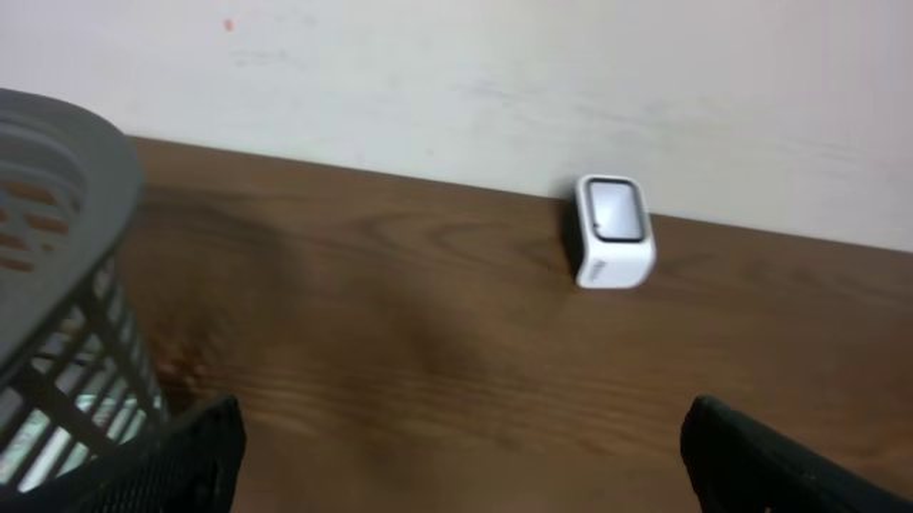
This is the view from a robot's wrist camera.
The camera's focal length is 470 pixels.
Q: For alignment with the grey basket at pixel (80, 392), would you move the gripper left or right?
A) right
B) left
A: B)
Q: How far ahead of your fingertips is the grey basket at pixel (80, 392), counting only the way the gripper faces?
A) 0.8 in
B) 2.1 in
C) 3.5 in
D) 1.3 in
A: C)
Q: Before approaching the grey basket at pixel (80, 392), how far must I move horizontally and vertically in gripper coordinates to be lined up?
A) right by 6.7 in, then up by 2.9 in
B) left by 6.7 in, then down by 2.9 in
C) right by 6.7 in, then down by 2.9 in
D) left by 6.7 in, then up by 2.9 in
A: B)
